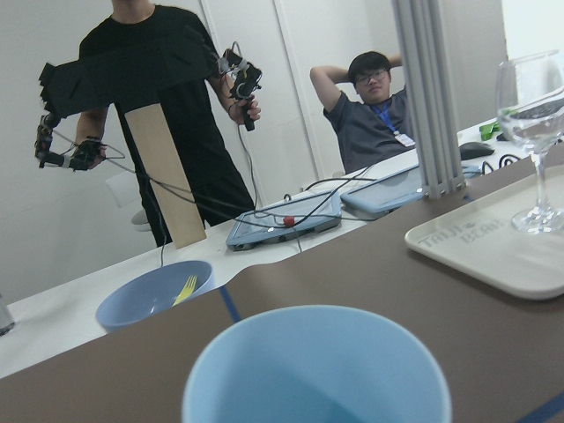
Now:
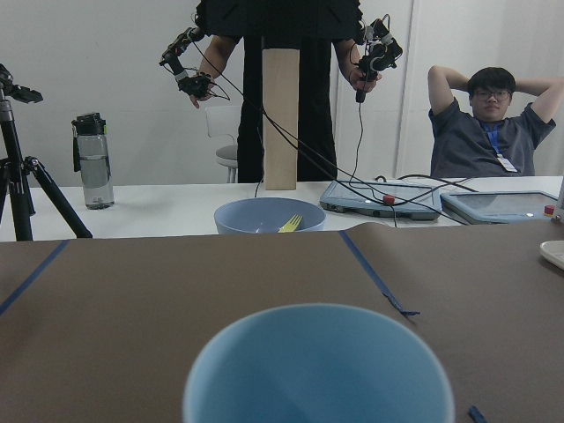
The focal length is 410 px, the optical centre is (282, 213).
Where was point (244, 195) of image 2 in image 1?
[151, 264]
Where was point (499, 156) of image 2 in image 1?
[396, 134]
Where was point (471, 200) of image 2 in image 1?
[368, 192]
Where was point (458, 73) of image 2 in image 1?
[337, 67]
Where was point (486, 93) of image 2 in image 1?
[365, 78]
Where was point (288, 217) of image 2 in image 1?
[184, 281]
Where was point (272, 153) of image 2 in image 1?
[169, 212]
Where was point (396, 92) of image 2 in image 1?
[290, 101]
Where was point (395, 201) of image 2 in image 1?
[295, 220]
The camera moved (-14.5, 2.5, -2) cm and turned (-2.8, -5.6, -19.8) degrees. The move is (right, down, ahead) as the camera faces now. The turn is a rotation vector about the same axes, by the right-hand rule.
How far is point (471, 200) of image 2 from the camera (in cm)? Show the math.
In image 1: (368, 192)
Lens distortion: small
With the camera's turn undone = (368, 192) rotated by (2.8, 5.6, 19.8) degrees = (416, 210)
Disparity in x = 416 - 471 = -55 px
Pixels from centre = 416 - 282 = 134 px
Depth = (focal length * move right - pixels from centre * move ahead) / disparity = (410 * (-14.5) - 134 * (-2)) / (-55) = (-5945 - (-268)) / (-55) = -5677 / (-55) = 103.2 cm
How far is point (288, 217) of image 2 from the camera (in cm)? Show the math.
In image 1: (184, 281)
Lens distortion: small
With the camera's turn undone = (184, 281) rotated by (2.8, 5.6, 19.8) degrees = (212, 230)
Disparity in x = 212 - 288 = -76 px
Pixels from centre = 212 - 282 = -70 px
Depth = (focal length * move right - pixels from centre * move ahead) / disparity = (410 * (-14.5) - (-70) * (-2)) / (-76) = (-5945 - 140) / (-76) = -6085 / (-76) = 80.1 cm
